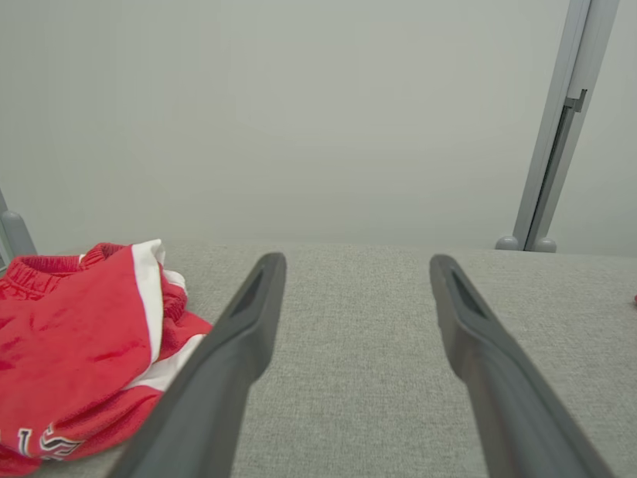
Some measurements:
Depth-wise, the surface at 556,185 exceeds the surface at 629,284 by 29 centimetres.
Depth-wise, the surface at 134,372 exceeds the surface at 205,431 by 16 centimetres.
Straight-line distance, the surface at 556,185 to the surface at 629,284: 34 centimetres.
